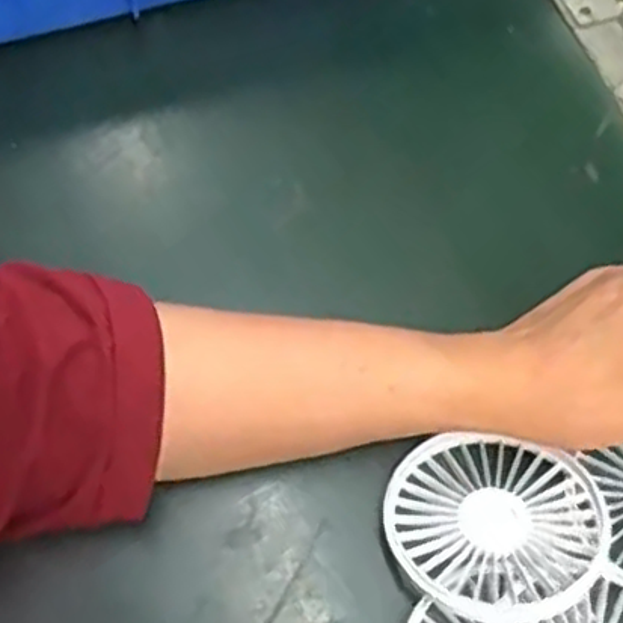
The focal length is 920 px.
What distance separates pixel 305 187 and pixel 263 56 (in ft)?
0.247

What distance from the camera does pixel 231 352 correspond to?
0.359 metres

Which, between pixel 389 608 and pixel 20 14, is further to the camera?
pixel 20 14

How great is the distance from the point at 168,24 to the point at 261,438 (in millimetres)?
239

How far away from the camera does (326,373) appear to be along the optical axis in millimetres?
364

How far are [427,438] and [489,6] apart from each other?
246 millimetres

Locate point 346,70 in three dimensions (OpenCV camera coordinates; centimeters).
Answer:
(1.9, -12.9, 49.1)

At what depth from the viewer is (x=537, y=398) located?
375mm

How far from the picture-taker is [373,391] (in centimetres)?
36.7

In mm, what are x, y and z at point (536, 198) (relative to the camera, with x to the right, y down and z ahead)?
(115, -58, 474)

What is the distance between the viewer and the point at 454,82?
48.8cm

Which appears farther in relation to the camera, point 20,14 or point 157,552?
point 20,14

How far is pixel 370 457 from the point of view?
407 mm

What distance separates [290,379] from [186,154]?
0.549 ft

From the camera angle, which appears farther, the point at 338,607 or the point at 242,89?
the point at 242,89

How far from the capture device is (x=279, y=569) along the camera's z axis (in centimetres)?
39.3

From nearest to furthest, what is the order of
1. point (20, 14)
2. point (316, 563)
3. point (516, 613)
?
point (516, 613), point (316, 563), point (20, 14)

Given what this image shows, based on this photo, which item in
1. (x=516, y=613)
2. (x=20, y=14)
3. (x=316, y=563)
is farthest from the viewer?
(x=20, y=14)

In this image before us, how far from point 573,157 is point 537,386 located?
0.152 m

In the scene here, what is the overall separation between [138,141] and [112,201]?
0.111ft

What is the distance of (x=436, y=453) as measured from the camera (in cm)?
41.1

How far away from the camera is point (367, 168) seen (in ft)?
1.577

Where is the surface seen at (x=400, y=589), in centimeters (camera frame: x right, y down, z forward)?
(3.7, 11.6, 39.2)
